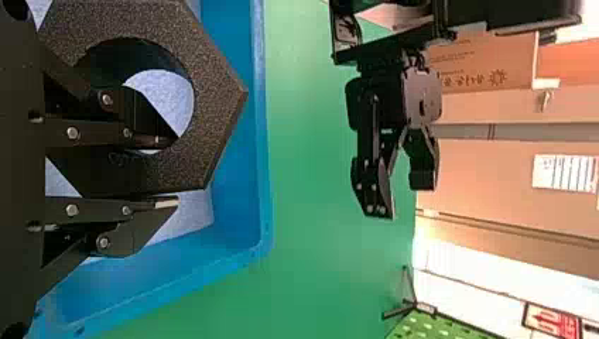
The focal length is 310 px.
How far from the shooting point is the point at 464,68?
222.6 centimetres

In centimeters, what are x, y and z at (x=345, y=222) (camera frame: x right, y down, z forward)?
(10.0, 11.3, 69.0)

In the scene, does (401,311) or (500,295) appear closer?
(401,311)

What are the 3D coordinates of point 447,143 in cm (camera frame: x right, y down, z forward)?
(108.2, -21.5, 225.0)

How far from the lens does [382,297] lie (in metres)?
0.869

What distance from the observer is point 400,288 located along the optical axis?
0.963 meters

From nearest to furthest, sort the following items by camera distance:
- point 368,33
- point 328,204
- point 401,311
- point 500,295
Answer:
point 328,204
point 368,33
point 401,311
point 500,295

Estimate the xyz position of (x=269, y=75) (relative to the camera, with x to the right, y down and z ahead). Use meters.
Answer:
(-0.051, -0.155, 0.487)

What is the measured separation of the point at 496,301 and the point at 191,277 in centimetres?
145.1

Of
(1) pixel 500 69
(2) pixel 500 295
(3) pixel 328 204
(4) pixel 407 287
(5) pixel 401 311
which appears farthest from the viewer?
(1) pixel 500 69

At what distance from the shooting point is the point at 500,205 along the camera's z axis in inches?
80.09

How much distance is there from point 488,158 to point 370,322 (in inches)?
68.18

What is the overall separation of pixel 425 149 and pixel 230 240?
0.246 metres

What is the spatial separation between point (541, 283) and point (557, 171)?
70.2cm

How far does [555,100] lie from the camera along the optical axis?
6.025ft

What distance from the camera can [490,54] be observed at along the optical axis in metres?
2.105

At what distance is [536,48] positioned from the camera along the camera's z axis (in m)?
1.934

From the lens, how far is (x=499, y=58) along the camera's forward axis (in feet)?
6.795

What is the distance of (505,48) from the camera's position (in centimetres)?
204.5

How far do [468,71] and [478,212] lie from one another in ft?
3.359

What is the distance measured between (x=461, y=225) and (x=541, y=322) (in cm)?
115.5

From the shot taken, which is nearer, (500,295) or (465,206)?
(500,295)

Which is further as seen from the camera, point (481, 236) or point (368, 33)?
point (481, 236)
